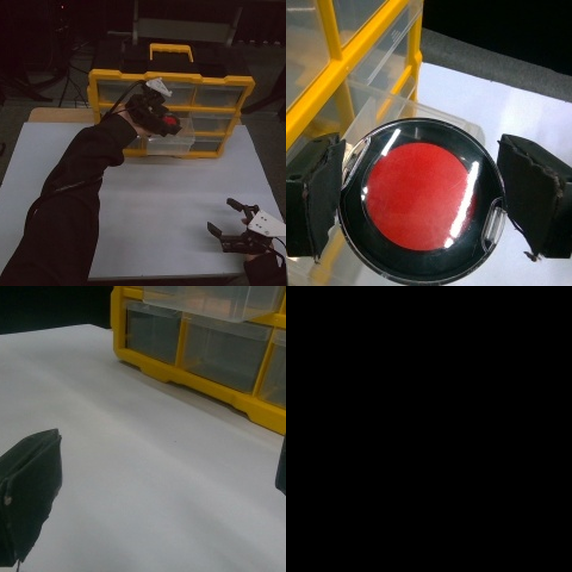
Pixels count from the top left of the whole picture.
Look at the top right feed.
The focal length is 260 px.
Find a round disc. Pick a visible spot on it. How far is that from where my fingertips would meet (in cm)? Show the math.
Where the fingertips would meet: pixel (417, 160), depth ≈ 11.4 cm
Round disc: pixel (421, 203), depth ≈ 8.0 cm
Ahead = object depth − fingertip depth = 8.0 − 11.4 = -3.4 cm
Right of the fingertips ≈ -0.2 cm
Down from the fingertips ≈ 1.1 cm
Straight-line distance = √(ahead² + right² + down²) = √((-3.4)² + (-0.2)² + 1.1²) = 3.6 cm
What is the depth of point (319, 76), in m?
0.158
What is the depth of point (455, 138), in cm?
8.9
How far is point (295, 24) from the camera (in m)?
0.126
